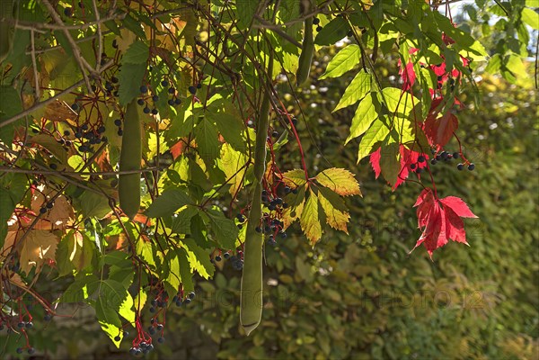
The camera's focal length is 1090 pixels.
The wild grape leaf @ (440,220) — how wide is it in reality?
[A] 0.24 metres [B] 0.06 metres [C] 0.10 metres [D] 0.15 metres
[C] 0.10 metres
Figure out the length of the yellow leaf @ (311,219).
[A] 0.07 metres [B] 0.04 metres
[A] 0.07 metres
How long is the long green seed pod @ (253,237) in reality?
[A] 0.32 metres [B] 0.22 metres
[A] 0.32 metres
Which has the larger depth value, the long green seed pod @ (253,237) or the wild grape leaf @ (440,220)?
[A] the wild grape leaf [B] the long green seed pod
[A] the wild grape leaf
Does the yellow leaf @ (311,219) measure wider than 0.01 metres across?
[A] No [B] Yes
[B] Yes
